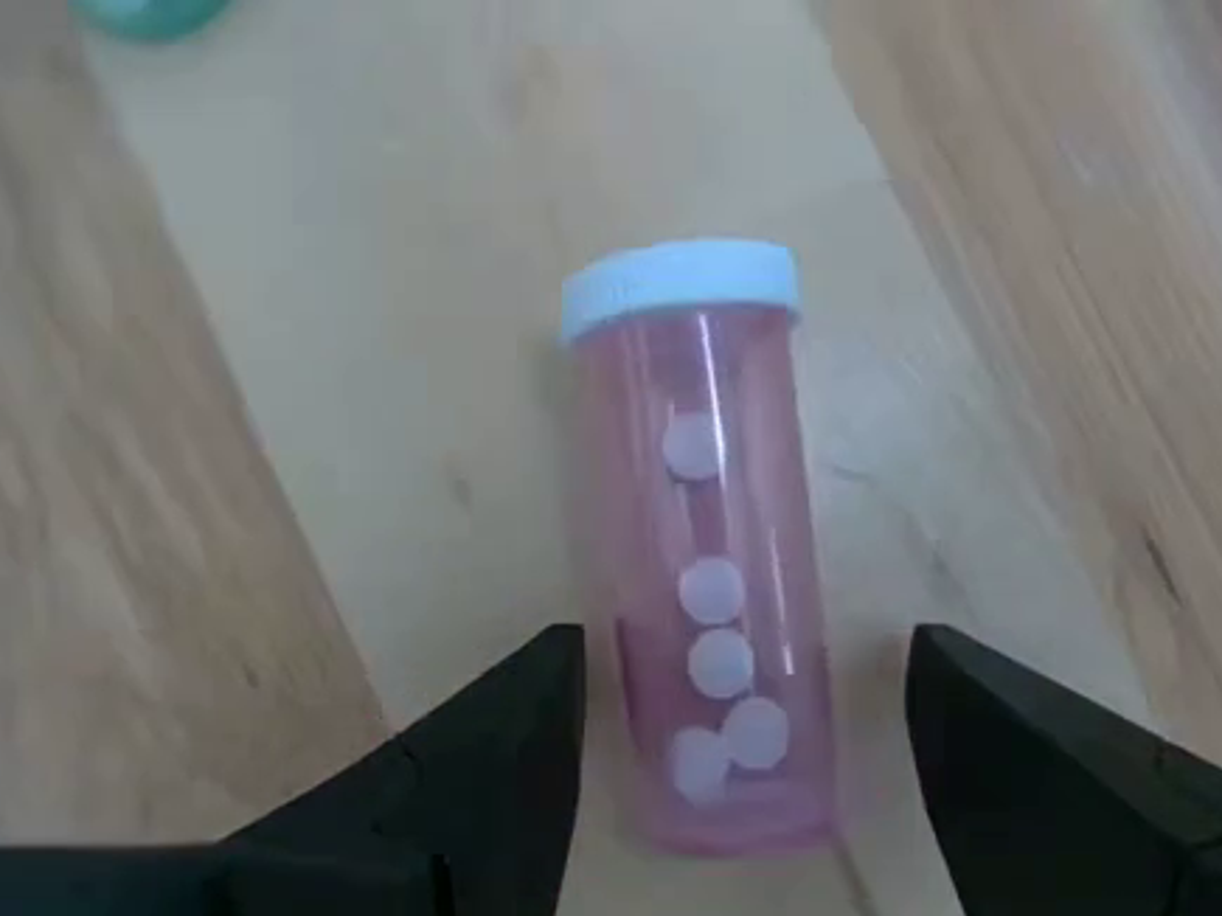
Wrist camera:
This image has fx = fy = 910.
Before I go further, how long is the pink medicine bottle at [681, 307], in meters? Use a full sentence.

The longest side of the pink medicine bottle at [681, 307] is approximately 0.065 meters.

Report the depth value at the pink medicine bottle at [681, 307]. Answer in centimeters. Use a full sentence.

Seen from the camera, the pink medicine bottle at [681, 307] lies at a depth of 9.7 centimeters.

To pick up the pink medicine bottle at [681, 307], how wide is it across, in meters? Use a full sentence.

The width across the pink medicine bottle at [681, 307] works out to 0.025 meters.

